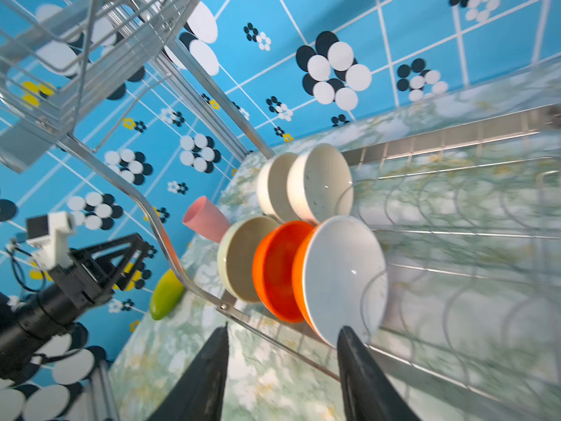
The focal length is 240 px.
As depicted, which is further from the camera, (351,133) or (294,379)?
(351,133)

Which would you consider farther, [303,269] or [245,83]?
[245,83]

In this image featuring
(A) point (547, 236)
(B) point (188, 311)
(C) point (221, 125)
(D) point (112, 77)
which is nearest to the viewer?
(A) point (547, 236)

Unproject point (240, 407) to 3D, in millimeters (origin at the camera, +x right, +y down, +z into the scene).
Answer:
(-54, 243, 315)

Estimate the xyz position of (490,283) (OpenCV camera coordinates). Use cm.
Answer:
(20.3, 6.6, 23.3)

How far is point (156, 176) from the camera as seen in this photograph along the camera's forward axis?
2.427ft

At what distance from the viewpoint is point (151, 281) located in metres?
0.735

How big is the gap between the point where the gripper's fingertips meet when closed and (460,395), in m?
0.209

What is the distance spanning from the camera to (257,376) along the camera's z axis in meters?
0.324

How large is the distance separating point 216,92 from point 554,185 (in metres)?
0.424

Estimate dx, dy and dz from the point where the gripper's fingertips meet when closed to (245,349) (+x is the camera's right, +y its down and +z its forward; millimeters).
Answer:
(-51, 149, 266)

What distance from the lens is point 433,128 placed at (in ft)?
1.297

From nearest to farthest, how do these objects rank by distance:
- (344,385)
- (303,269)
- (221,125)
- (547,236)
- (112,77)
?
(344,385) < (303,269) < (547,236) < (112,77) < (221,125)

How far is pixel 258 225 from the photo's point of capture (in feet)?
1.116

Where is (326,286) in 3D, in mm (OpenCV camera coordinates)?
(44, 66, 224)

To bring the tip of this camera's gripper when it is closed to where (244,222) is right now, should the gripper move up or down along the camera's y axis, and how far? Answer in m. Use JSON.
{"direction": "up", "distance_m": 0.034}

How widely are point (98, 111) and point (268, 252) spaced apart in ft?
2.268

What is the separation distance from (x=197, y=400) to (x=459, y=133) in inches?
16.61

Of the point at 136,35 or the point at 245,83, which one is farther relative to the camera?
the point at 245,83

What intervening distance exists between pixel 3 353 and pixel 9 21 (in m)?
0.674

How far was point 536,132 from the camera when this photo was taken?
28.2 cm

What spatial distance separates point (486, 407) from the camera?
192 millimetres

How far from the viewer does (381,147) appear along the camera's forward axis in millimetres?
423

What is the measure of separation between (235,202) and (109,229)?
0.367 metres

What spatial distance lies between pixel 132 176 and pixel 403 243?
2.399 ft

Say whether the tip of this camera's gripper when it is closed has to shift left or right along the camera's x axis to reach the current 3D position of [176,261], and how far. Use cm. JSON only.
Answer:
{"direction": "left", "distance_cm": 14.2}

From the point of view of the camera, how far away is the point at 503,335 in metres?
0.208
